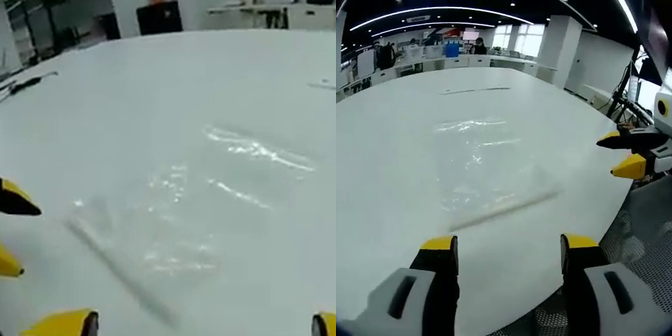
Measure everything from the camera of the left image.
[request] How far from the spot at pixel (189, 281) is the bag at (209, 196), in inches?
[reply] 4.1 in
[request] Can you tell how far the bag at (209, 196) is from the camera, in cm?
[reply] 30.3 cm
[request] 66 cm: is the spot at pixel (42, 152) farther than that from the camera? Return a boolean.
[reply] False
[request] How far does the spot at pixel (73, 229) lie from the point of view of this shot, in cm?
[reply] 30.1 cm
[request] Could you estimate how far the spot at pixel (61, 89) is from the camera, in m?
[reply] 0.865 m
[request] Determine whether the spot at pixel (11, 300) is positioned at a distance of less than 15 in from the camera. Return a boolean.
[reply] True
